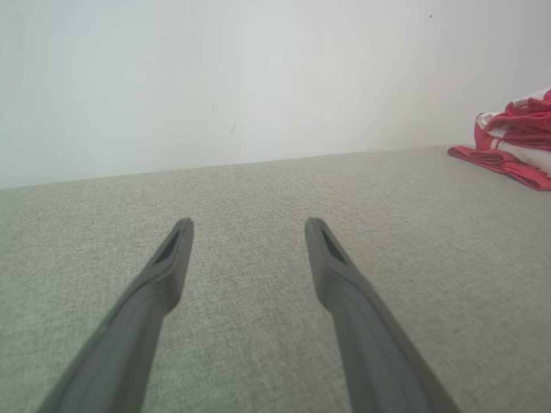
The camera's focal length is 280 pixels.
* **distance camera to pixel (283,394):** 0.11 metres
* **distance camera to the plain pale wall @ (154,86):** 0.42 metres
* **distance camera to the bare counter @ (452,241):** 0.22 metres
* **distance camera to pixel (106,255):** 0.16 metres
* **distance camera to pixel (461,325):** 0.15 metres
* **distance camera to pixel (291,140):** 0.58 metres
